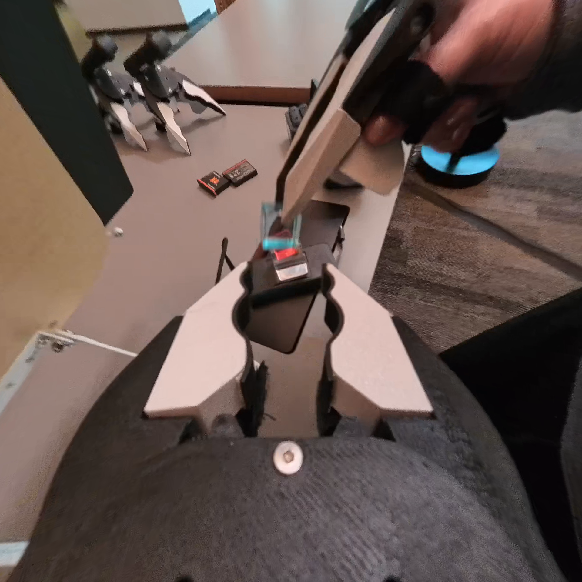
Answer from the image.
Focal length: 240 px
Relative to the camera, the black block located at (283, 283) sits at a depth of 32.0cm.
From the look of it, the point at (21, 223) is 15.4cm from the camera.
Along the optical axis, the point at (54, 35) is offset behind the point at (416, 373) by 6.9cm.
Looking through the camera, the point at (109, 479) is about 5.0cm away.
